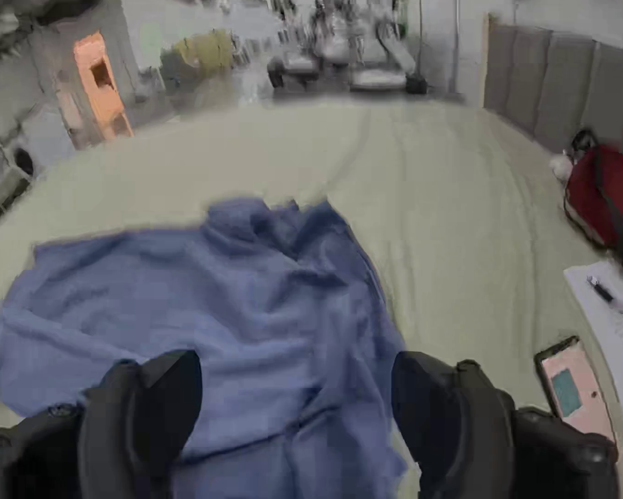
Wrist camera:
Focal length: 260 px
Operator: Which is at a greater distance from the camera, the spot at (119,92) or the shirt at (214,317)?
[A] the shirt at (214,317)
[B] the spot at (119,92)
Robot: [B]
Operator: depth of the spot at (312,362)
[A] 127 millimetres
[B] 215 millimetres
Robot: [B]
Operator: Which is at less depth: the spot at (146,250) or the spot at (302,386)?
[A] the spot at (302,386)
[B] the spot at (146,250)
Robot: [A]
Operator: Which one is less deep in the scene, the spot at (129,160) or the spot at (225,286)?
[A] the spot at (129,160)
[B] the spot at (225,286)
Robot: [B]
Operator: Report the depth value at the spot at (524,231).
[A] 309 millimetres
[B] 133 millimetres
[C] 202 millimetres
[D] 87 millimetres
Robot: [A]
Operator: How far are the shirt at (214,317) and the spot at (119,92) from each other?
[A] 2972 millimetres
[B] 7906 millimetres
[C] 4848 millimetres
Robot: [B]
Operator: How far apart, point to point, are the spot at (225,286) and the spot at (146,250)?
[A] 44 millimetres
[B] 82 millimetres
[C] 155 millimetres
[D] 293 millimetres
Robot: [C]
